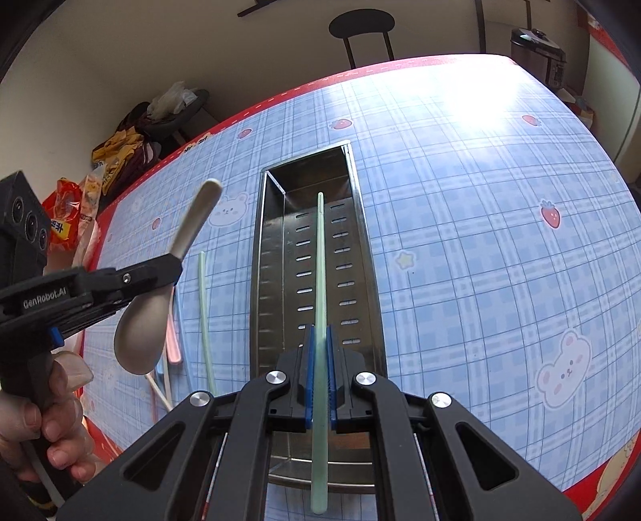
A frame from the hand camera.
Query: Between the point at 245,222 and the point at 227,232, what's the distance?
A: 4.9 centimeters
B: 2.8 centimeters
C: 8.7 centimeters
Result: B
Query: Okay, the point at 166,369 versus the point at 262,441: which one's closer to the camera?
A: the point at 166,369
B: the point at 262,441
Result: B
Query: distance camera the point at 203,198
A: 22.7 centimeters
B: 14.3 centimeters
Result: B
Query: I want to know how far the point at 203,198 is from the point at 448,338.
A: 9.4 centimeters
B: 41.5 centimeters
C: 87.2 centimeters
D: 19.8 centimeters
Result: D
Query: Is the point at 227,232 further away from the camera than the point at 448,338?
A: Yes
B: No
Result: A
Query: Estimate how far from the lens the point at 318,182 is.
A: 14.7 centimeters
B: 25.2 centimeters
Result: B
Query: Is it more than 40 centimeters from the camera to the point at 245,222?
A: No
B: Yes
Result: A
